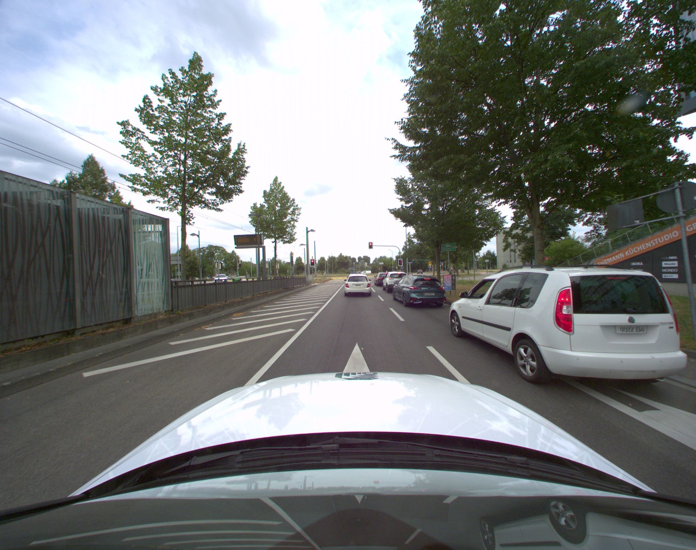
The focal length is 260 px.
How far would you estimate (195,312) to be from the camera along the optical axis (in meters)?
8.12

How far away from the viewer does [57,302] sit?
15.4ft

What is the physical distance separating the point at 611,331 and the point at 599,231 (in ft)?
286

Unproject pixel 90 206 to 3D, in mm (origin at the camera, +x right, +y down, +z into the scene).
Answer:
(-5397, -1367, 5361)

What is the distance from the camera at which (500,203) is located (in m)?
9.47

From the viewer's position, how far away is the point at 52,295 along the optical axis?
4.58 meters

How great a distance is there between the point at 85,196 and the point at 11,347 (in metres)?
2.88

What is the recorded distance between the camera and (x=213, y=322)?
26.7 feet

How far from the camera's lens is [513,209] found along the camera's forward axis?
11.7 m

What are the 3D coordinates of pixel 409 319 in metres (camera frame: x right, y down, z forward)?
(1.87, 1.50, 8.62)

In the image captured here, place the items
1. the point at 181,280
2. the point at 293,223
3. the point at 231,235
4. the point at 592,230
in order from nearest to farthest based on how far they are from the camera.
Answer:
the point at 181,280, the point at 231,235, the point at 293,223, the point at 592,230

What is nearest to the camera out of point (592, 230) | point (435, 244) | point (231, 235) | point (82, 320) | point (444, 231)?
point (82, 320)

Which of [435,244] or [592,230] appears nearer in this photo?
[435,244]

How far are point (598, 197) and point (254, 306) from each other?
1341 cm

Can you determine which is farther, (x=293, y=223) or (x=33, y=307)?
(x=293, y=223)

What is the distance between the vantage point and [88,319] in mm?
5185

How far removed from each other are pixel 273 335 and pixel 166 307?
3.26m

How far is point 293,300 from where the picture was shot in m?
14.4

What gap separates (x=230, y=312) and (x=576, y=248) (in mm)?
57616

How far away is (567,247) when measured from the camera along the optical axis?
47.5 m

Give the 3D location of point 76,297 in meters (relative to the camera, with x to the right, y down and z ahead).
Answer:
(-5.29, 0.46, 4.98)

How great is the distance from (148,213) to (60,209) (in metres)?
1.92

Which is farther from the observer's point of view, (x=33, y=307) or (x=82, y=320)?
(x=82, y=320)
